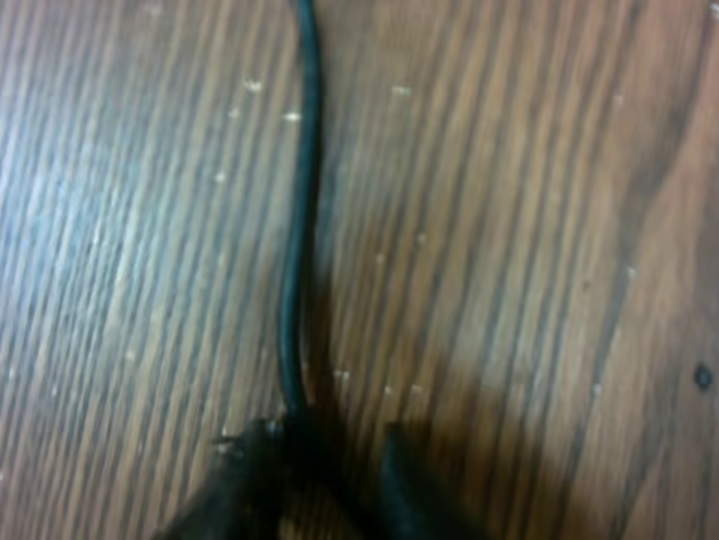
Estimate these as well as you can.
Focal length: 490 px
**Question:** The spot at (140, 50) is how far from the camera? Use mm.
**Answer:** 101 mm

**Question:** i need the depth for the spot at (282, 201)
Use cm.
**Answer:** 10.0 cm

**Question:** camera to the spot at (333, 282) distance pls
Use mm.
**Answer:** 100 mm

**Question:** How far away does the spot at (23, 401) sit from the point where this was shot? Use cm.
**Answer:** 10.0 cm

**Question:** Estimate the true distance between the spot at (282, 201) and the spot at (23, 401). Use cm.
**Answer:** 7.0 cm

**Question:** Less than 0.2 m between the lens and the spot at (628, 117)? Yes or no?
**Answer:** Yes

